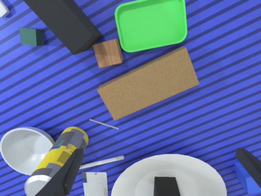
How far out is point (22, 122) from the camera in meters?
0.347

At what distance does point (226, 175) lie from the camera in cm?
37.7

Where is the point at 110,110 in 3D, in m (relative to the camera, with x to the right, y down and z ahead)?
(-0.035, 0.022, 0.304)

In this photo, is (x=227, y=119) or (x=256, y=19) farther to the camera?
(x=227, y=119)

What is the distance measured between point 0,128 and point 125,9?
1.081 feet

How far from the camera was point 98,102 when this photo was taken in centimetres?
32.9

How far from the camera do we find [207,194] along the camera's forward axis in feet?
1.259

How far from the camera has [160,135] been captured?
348 mm

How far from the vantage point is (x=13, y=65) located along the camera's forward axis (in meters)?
0.309

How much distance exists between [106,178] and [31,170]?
0.150m

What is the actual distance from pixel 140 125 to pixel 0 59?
0.274 metres

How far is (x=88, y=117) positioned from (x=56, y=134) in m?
0.078

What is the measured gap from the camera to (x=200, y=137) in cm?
34.8

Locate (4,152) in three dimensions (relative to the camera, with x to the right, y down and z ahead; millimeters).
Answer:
(-237, 103, 333)

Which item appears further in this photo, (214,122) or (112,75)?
(214,122)

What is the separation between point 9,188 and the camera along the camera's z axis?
40.7 centimetres
